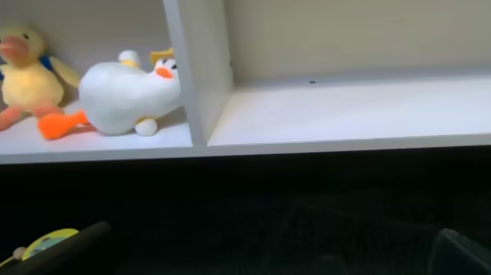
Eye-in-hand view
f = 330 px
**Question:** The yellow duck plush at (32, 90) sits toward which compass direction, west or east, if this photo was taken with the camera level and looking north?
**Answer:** West.

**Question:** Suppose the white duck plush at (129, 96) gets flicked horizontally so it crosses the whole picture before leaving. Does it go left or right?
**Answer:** Right.

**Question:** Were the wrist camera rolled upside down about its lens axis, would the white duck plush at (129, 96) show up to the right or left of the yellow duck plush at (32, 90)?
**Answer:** Left.

